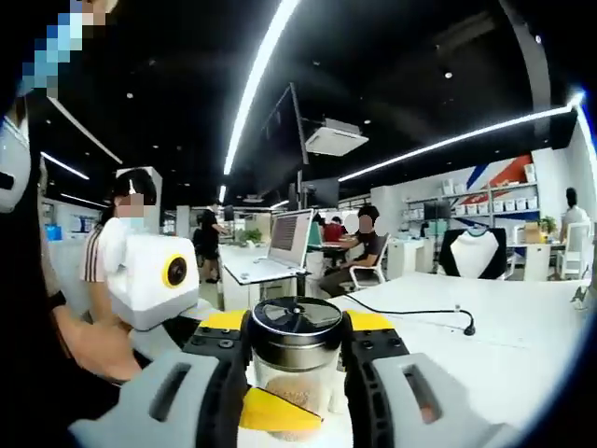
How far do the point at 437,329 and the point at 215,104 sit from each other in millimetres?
3362

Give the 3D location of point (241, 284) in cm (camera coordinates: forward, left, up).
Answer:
(64.1, 18.9, -21.1)

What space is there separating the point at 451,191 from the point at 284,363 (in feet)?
18.69

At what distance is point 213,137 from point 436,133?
4498 mm

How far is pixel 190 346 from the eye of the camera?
0.06 m

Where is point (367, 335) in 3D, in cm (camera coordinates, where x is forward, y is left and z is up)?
(7.4, -3.2, -5.0)

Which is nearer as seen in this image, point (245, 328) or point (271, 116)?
point (245, 328)

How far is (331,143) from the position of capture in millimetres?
3258

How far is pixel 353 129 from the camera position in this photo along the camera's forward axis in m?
2.96

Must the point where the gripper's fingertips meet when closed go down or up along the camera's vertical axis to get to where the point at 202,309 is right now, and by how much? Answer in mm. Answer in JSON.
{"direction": "down", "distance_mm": 26}

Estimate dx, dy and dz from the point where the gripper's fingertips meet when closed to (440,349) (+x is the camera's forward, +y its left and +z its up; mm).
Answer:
(156, -319, -232)

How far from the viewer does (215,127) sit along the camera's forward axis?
3.05 m

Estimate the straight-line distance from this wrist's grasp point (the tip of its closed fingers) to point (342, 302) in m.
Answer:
0.64

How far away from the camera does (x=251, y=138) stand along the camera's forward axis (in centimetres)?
365.3

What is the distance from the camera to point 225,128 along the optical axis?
3129mm

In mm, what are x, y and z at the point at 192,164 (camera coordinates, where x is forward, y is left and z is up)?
(4489, 2695, 1535)

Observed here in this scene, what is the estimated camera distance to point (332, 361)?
3.47 inches

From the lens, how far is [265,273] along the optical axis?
72.6 centimetres

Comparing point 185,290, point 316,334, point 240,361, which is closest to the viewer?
point 240,361

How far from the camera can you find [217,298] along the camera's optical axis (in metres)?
2.60

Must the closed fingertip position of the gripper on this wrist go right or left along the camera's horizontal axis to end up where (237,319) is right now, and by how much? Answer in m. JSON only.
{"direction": "left", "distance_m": 0.042}

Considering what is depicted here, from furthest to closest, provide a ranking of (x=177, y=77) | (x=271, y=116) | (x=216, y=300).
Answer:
(x=216, y=300) → (x=177, y=77) → (x=271, y=116)

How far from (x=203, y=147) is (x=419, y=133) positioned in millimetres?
4525

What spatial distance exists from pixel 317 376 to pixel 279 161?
0.81 m

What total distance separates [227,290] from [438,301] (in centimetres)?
200.5

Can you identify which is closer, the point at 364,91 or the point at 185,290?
the point at 185,290

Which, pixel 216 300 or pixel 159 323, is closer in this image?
pixel 159 323
